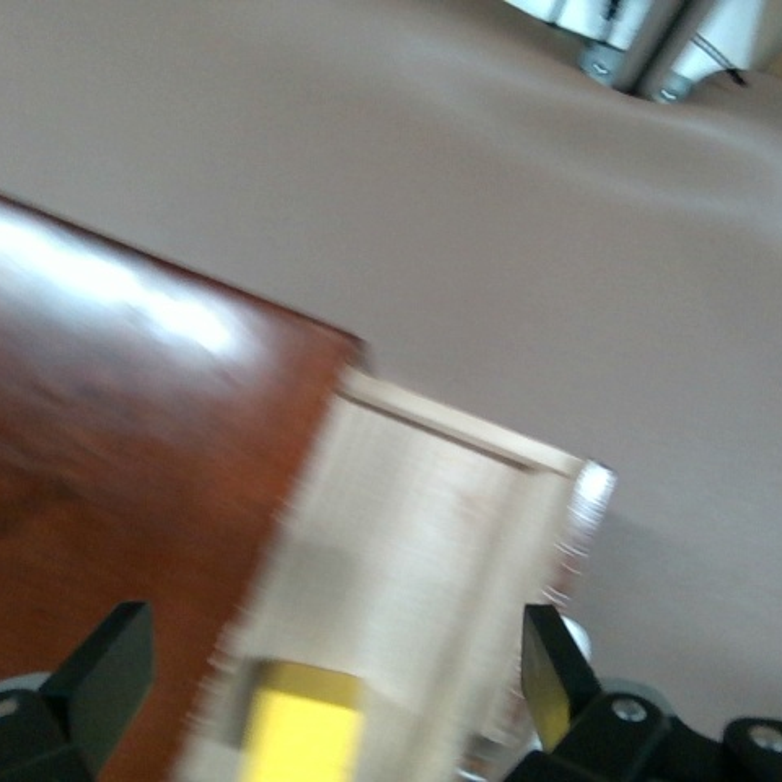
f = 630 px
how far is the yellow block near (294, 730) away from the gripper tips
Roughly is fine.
8 inches
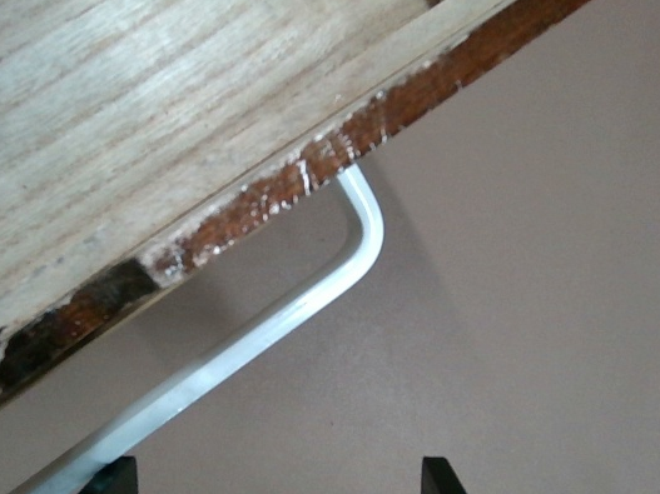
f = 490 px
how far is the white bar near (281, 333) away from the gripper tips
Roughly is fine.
2 inches
